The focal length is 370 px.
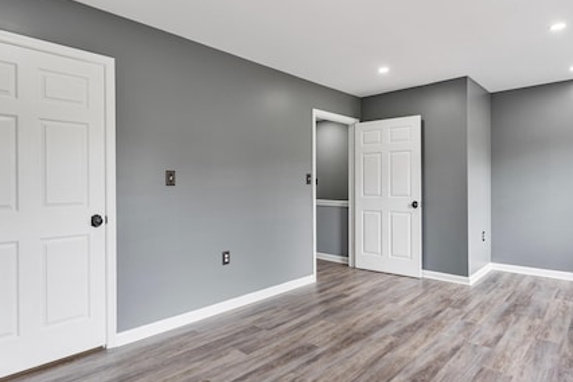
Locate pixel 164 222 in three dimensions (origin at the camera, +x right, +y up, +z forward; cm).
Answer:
(-99, -26, 303)

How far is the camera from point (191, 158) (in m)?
3.22

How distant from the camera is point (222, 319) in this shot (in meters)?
3.28

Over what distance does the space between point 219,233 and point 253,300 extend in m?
0.83

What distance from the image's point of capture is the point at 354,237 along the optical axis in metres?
5.24

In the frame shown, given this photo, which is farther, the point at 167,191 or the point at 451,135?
the point at 451,135

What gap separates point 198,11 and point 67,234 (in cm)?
181

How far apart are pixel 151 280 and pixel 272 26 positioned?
222 centimetres

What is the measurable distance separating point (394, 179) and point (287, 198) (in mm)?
1552

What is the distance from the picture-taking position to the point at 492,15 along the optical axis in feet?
9.19

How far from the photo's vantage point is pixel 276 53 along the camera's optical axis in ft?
11.8

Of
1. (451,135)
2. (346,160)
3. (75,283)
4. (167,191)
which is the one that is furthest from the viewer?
(346,160)

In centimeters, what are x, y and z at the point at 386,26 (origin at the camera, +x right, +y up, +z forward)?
(79, 130, 300)

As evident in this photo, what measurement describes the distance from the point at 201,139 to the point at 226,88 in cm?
60

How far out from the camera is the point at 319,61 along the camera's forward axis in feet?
12.5

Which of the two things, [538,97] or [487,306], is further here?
[538,97]

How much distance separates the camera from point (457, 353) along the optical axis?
260 centimetres

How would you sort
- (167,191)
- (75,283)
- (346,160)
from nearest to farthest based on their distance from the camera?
(75,283), (167,191), (346,160)

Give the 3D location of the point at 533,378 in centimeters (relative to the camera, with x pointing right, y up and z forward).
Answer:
(151, -115, 225)

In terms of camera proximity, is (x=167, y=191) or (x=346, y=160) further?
(x=346, y=160)

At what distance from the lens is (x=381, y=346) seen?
8.91ft

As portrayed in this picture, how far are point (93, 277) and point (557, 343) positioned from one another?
11.2 ft

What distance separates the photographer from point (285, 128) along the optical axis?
4.17 m
